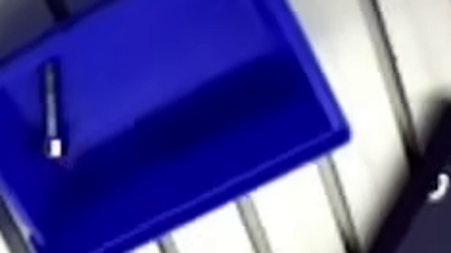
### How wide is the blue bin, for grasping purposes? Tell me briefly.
Probably around 10.4 cm.

